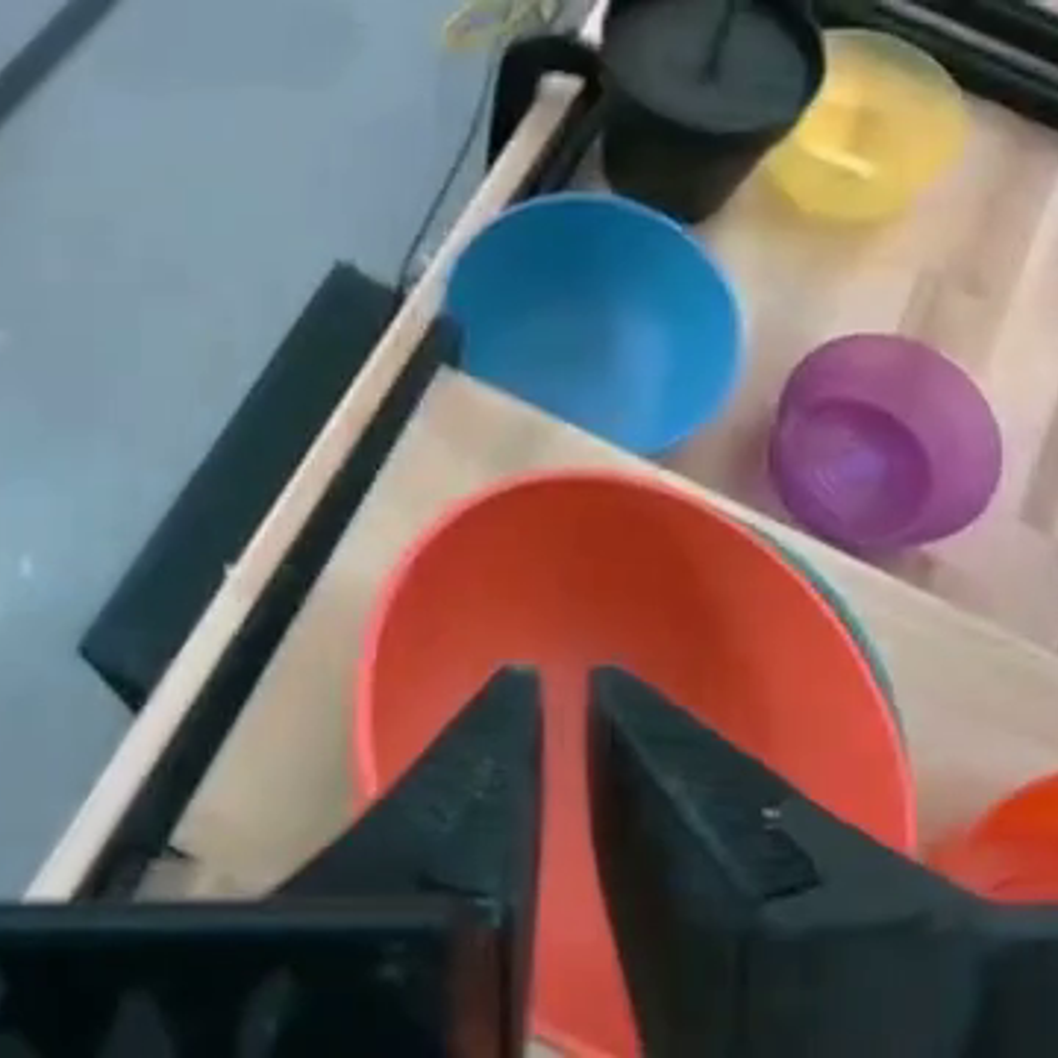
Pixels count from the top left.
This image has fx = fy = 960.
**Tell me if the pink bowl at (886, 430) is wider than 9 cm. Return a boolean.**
True

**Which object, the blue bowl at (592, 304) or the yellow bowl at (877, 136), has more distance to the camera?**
yellow bowl

